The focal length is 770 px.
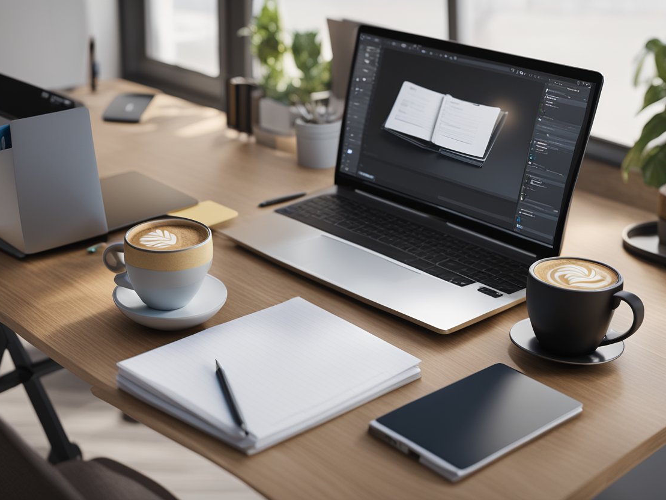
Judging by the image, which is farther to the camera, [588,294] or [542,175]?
[542,175]

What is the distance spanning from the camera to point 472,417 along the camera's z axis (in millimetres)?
815

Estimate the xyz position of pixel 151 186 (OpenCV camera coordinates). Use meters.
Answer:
(-0.35, -0.12, 1.47)

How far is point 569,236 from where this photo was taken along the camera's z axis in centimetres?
136

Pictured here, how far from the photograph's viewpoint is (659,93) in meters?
1.28

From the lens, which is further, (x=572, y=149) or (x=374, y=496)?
(x=572, y=149)

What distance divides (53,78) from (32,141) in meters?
0.98

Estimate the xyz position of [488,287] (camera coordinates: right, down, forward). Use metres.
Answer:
(0.22, 0.05, 1.09)

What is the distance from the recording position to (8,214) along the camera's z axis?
117cm

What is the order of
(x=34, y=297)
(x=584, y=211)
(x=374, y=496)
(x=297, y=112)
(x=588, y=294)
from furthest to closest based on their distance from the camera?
(x=297, y=112)
(x=584, y=211)
(x=34, y=297)
(x=588, y=294)
(x=374, y=496)

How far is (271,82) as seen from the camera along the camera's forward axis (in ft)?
6.26

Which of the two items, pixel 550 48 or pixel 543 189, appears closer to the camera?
pixel 543 189

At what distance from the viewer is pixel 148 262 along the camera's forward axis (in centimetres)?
96

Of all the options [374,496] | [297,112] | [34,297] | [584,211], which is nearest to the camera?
[374,496]

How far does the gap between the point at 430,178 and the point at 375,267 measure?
218 millimetres

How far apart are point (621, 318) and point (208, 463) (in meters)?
1.18

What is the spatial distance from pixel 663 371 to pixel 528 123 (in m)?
0.41

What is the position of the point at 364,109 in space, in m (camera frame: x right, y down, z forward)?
(0.06, -0.25, 1.37)

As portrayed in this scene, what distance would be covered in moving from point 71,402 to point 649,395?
167 centimetres

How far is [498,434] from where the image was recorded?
0.79 m

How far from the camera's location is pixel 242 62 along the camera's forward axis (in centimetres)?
236

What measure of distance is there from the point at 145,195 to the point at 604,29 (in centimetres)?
109

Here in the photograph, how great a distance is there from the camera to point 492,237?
1197 millimetres
